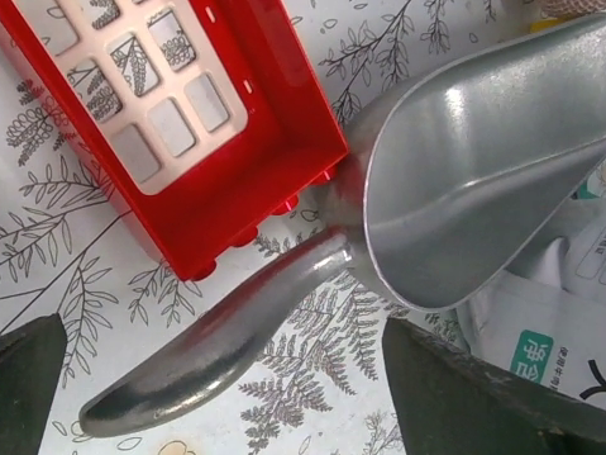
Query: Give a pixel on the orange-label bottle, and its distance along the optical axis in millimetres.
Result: Not in the image
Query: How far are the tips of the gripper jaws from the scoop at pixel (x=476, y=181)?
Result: 149 millimeters
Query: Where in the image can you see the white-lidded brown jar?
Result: White-lidded brown jar not visible
